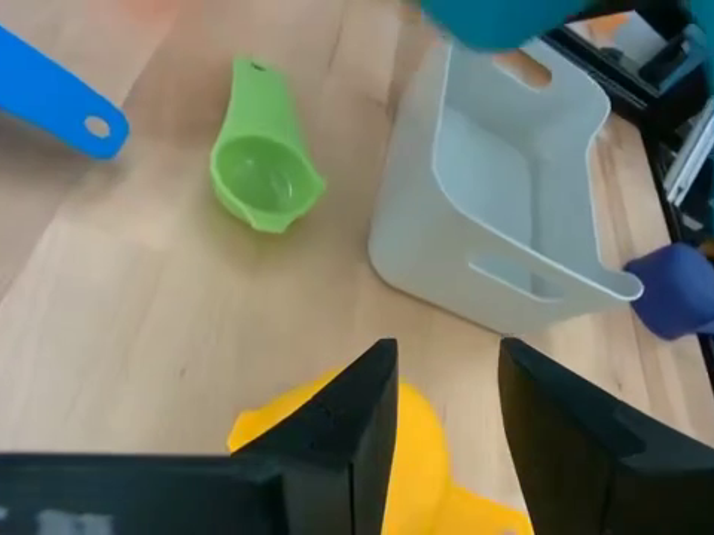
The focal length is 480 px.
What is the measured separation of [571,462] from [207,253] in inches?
7.93

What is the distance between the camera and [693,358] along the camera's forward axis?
15.12 inches

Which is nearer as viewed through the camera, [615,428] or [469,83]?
[615,428]

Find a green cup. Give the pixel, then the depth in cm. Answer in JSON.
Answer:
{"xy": [267, 177], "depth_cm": 26.3}

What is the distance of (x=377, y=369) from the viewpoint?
86 mm

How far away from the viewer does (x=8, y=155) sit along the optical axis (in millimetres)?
218

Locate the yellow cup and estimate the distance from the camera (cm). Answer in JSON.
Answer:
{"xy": [420, 455], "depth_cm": 18.4}

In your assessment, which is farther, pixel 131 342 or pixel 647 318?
pixel 647 318

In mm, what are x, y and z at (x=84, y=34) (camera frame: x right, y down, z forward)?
(-142, -122, 265)

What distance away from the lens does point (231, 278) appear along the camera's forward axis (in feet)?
0.773

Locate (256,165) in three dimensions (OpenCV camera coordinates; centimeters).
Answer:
(-5.2, -5.4, 26.1)

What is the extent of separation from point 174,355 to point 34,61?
0.134 metres

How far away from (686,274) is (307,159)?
0.301 metres

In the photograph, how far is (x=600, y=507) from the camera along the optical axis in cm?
5.9

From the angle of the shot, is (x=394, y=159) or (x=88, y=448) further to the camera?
(x=394, y=159)

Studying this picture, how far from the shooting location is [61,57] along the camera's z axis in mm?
253

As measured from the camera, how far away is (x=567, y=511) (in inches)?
2.70

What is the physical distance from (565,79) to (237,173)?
25.7 cm

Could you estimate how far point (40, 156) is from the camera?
0.224 m
